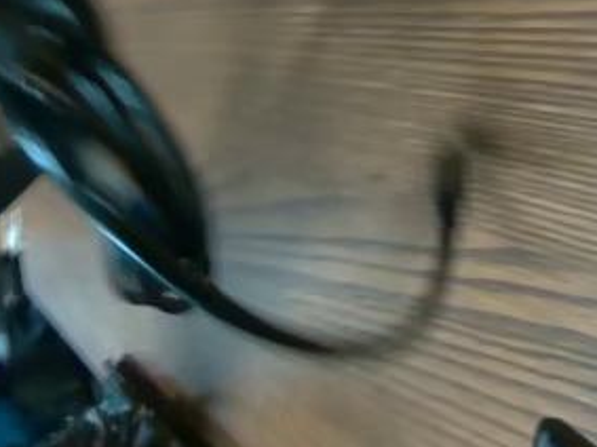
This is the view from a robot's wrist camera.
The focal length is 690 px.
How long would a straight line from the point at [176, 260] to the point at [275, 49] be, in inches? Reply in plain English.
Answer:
Between the point at [176, 260] and the point at [275, 49], the distance is 7.1 inches.
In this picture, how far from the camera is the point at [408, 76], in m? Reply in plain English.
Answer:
The point at [408, 76] has a depth from the camera of 0.253 meters.
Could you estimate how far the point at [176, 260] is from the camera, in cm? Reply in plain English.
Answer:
The point at [176, 260] appears at a camera distance of 17.3 centimeters.
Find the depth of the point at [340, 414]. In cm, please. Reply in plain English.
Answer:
Measured from the camera, the point at [340, 414] is 33.1 centimeters away.
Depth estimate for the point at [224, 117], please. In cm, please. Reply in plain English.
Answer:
In camera coordinates, the point at [224, 117] has a depth of 38.1 centimeters.
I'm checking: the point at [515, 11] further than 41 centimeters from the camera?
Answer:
nope
